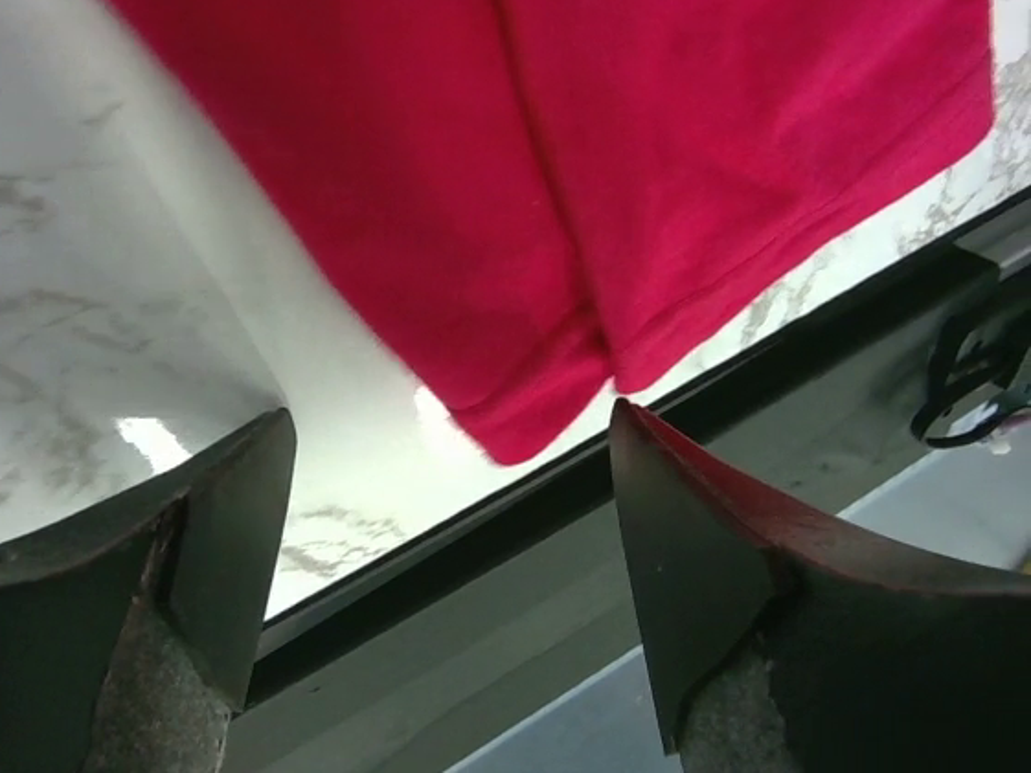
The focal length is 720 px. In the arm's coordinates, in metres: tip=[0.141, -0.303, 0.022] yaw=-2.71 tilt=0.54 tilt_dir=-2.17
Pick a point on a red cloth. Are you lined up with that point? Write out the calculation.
Red cloth: at (550, 122)
Where the gripper would land: (409, 377)
Gap right in the image ≈ 0.028 m
Gap up in the image ≈ 0.056 m
Image right, in the arm's axes = (cos(yaw), sin(yaw)) = (cos(-2.71), sin(-2.71)) = (-0.908, -0.418)
Image up, in the arm's axes = (-sin(yaw), cos(yaw)) = (0.418, -0.908)
Move = gap right × image right + gap up × image up = 0.028 × (-0.908, -0.418) + 0.056 × (0.418, -0.908) = (-0.002, -0.063) m
Goal = tip + move = (0.141, -0.303) + (-0.002, -0.063) = (0.139, -0.366) m
Distance to move = √((-0.002)² + (-0.063)²) = 0.063 m
Lined up (within 0.02 m)? 0.063 ≥ 0.02, so no
